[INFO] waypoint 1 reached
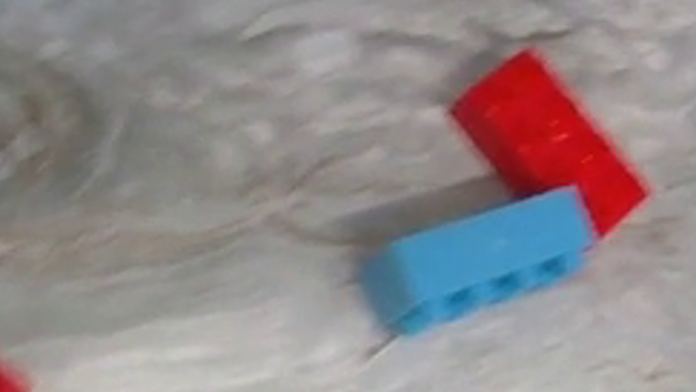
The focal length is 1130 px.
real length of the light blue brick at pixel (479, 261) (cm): 7.0
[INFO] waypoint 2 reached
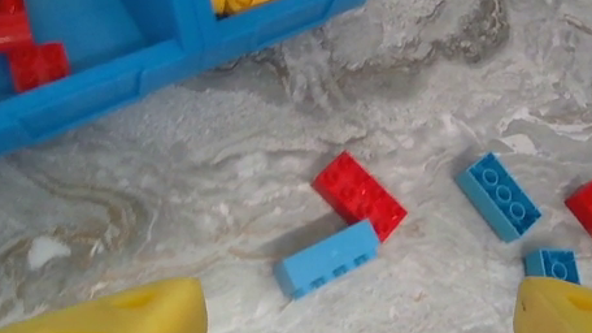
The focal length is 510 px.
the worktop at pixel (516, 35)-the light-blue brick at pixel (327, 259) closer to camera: light-blue brick
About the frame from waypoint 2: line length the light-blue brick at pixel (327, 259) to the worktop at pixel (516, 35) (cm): 31.1
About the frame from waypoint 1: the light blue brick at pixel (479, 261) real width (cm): 2.6
